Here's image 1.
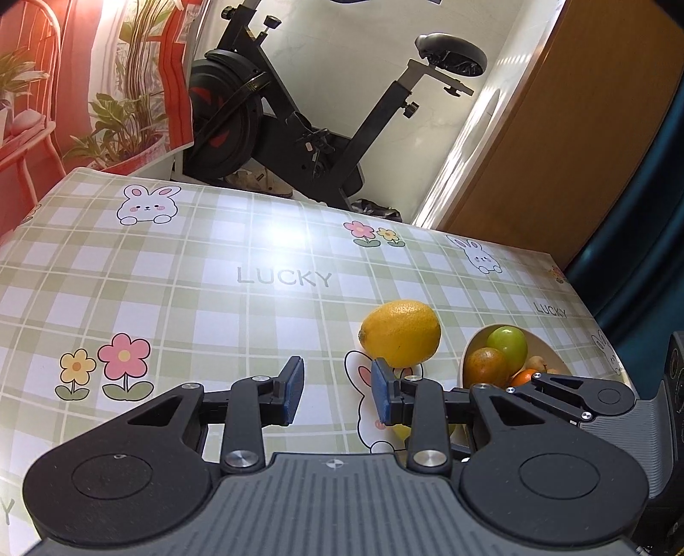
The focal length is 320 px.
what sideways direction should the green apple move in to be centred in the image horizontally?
left
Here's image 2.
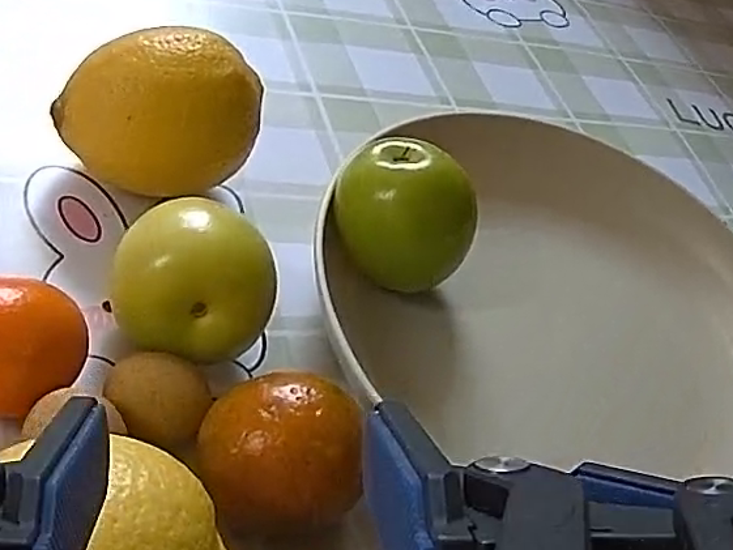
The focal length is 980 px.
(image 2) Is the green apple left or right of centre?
left
